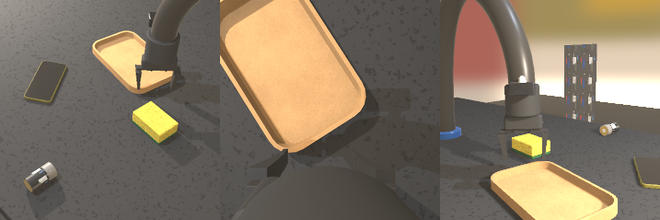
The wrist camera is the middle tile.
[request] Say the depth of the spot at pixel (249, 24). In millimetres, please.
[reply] 155
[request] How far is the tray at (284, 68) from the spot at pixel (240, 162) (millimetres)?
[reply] 150
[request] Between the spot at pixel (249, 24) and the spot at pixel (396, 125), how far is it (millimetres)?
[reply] 258
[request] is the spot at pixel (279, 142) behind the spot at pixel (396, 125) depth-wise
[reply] No.
